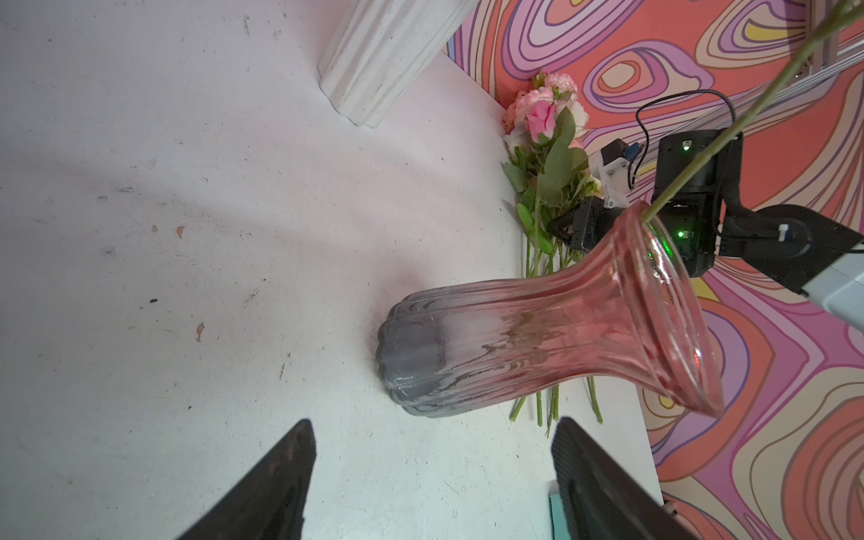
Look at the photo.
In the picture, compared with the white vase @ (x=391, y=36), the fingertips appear lower.
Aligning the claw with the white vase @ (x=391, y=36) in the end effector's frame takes 1.3 in to the left and 5.3 in up.
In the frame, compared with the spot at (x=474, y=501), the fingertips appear higher.
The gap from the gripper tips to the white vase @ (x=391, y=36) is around 11.1 in.
